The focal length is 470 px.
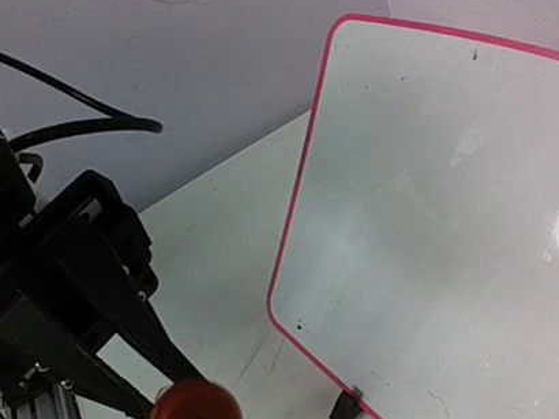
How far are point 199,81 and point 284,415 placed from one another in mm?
513

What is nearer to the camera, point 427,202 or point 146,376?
point 427,202

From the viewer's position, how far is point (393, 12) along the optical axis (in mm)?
818

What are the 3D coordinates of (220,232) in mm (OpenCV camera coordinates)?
(-81, 32, 638)

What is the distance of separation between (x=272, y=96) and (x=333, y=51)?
43.3cm

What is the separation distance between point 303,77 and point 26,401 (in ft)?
2.19

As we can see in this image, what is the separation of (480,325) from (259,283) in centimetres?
30.1

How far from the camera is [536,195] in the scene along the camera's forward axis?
261 mm

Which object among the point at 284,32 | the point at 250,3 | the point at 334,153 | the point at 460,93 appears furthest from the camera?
the point at 284,32

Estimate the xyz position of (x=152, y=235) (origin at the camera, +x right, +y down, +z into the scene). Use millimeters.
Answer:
(-190, 38, 681)

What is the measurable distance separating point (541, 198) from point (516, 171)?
23 millimetres

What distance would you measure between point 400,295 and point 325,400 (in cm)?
14.1

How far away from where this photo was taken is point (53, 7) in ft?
1.81

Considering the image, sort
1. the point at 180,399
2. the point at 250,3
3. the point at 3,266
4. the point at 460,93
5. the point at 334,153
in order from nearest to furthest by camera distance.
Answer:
1. the point at 180,399
2. the point at 3,266
3. the point at 460,93
4. the point at 334,153
5. the point at 250,3

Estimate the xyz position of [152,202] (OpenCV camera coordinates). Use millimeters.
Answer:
(-214, -12, 771)

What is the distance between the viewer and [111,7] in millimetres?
593

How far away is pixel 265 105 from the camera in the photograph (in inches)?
31.16

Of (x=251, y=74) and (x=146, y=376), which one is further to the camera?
(x=251, y=74)

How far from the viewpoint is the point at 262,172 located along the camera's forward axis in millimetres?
712

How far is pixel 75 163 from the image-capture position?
671 mm

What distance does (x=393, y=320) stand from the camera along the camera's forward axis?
1.133 feet

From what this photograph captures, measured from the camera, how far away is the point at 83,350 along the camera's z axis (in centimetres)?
15.3

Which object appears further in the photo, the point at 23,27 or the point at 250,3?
the point at 250,3
